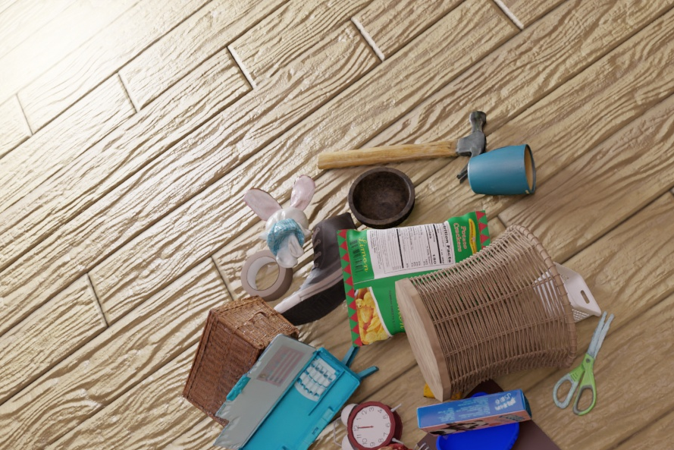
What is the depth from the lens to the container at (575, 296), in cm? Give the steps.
Edges: (558, 263), (578, 322)
Real size across the line of sight ≈ 9.7 cm
Size in pixels = √((578 − 558)² + (322 − 263)²) = 62 px
Focal length ≈ 700 px
Distance from the camera = focal length × real size / size in pixels = 700 × 9.7 / 62 = 109.5 cm
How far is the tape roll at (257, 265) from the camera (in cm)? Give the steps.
Edges: (246, 259), (286, 291)
Real size across the line of sight ≈ 9.7 cm
Size in pixels = √((286 − 246)² + (291 − 259)²) = 51 px
Distance from the camera = focal length × real size / size in pixels = 700 × 9.7 / 51 = 133.1 cm
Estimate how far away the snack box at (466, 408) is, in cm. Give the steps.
Edges: (417, 422), (528, 403)
Real size across the line of sight ≈ 16.2 cm
Size in pixels = √((528 − 417)² + (422 − 403)²) = 113 px
Distance from the camera = focal length × real size / size in pixels = 700 × 16.2 / 113 = 100.4 cm
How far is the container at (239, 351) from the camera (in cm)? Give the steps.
Edges: (269, 306), (189, 402)
Real size across the line of sight ≈ 21.0 cm
Size in pixels = √((269 − 189)² + (402 − 306)²) = 125 px
Distance from the camera = focal length × real size / size in pixels = 700 × 21.0 / 125 = 117.6 cm
